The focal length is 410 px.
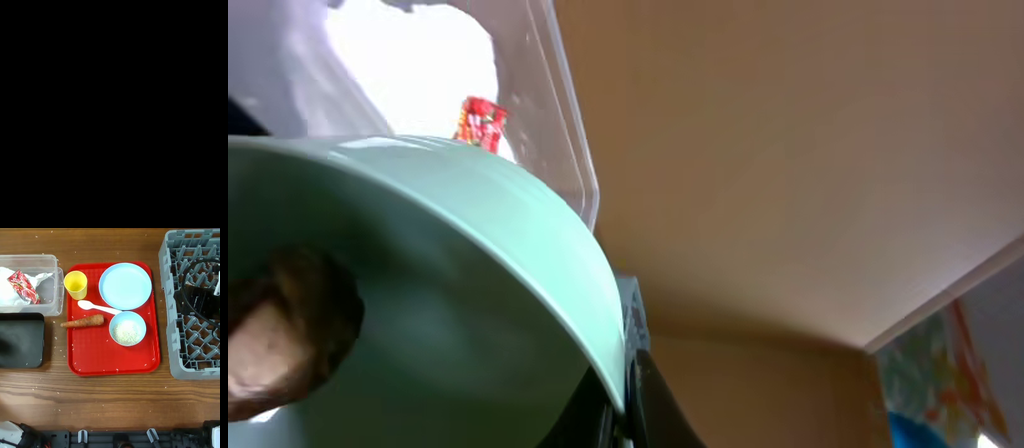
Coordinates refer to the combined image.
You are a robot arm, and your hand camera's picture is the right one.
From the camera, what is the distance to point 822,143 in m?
0.571

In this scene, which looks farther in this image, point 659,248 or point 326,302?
point 659,248

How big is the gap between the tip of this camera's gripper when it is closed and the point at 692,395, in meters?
1.254

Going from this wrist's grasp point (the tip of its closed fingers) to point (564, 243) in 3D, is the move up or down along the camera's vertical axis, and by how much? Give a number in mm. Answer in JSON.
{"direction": "up", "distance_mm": 30}

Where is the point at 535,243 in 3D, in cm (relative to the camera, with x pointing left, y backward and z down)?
(1.8, -8.0, 0.3)

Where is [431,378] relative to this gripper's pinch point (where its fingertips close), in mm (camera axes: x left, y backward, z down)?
(66, -43, 19)

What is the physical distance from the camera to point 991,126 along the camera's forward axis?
496 millimetres

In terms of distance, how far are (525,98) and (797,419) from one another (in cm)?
120.8

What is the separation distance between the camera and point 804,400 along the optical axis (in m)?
1.191

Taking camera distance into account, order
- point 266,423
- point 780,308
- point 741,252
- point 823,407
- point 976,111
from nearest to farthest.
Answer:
1. point 266,423
2. point 976,111
3. point 741,252
4. point 780,308
5. point 823,407

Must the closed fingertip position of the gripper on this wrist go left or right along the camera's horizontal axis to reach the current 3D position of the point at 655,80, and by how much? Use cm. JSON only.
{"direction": "right", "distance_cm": 4.1}

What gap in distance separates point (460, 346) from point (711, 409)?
1225 mm

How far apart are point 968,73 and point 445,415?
0.587m

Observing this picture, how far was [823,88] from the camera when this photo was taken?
0.505 meters

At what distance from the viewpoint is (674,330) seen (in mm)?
1272

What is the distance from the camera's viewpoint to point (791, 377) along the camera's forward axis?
1.228 meters

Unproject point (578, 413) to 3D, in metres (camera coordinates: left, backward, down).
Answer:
(0.007, -0.064, 0.030)

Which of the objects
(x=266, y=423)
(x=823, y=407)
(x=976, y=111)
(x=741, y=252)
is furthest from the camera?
(x=823, y=407)

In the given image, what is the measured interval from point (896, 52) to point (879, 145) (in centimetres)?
14.7

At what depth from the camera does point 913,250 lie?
74.4 centimetres

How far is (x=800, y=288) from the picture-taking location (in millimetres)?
925

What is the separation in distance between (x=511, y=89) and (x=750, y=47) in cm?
30.4

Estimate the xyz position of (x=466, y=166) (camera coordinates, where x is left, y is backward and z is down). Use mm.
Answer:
(34, -86, -13)

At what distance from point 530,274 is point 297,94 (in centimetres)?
21.7

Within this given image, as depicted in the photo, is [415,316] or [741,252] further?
[741,252]

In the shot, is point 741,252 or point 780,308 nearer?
point 741,252

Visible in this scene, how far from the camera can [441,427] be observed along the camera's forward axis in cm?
13.1
